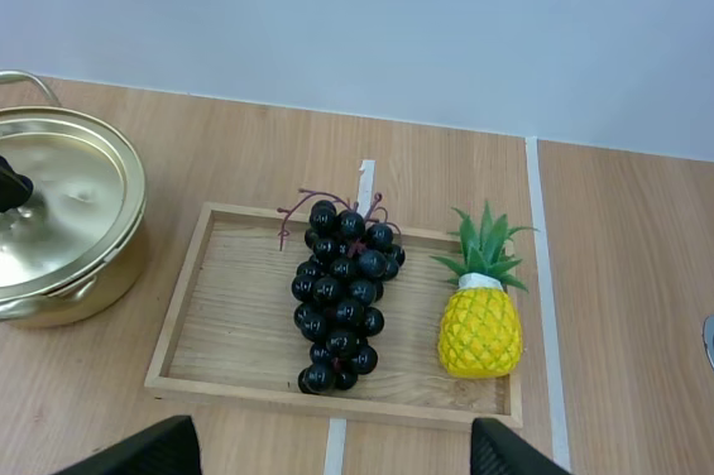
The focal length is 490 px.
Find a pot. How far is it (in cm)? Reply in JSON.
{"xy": [65, 241], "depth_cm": 31.8}
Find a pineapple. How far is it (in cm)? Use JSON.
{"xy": [480, 345], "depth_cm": 32.4}
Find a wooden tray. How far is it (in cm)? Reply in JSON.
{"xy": [230, 346], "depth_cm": 36.2}
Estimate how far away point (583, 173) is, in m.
0.49
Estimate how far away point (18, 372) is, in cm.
34.7
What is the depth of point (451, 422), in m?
0.34
